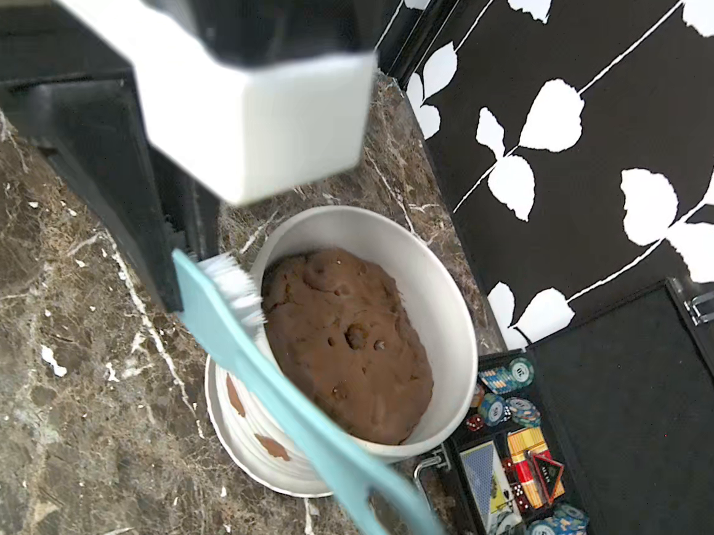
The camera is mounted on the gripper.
The camera is separated from point 333,325 by 35 centimeters.
Measured point to point, point 698,335 and point 339,232 are 40 centimeters apart.
The camera sees point 361,238 at a depth of 38 centimeters.
